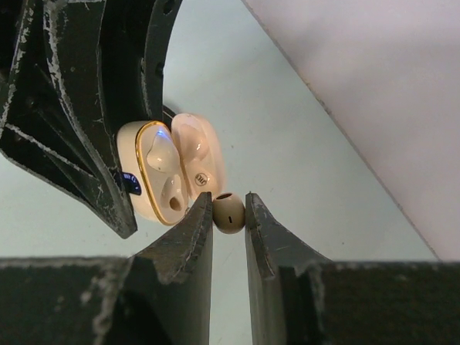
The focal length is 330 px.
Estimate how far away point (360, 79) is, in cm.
65.1
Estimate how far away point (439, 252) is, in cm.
73.5
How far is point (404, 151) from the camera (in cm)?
66.7
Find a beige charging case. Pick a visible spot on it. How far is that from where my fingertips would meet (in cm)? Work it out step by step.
Where the fingertips would meet: pixel (230, 199), depth ≈ 14.9 cm
Beige charging case: pixel (172, 160), depth ≈ 15.2 cm
Ahead = object depth - fingertip depth = 15.2 - 14.9 = 0.3 cm
Right of the fingertips ≈ -2.6 cm
Down from the fingertips ≈ -1.8 cm
Straight-line distance = √(ahead² + right² + down²) = √(0.3² + (-2.6)² + (-1.8)²) = 3.2 cm
